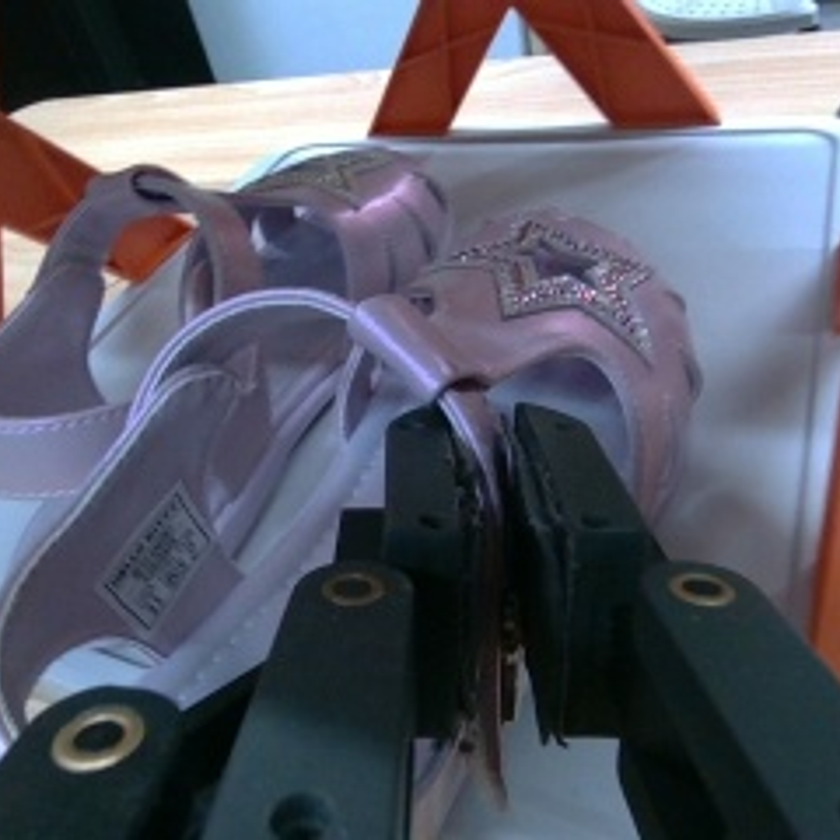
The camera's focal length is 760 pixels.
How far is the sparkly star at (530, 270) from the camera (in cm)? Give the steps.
Actual size ≈ 3.3 cm
Opposite edges: (461, 252), (627, 297)
Apparent size = √((627 − 461)² + (297 − 252)²) = 172 px
Distance = focal length × actual size / apparent size = 760 × 3.3 / 172 = 14.6 cm
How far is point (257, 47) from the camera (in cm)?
141.1
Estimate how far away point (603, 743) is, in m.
0.125
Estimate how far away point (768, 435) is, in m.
0.171
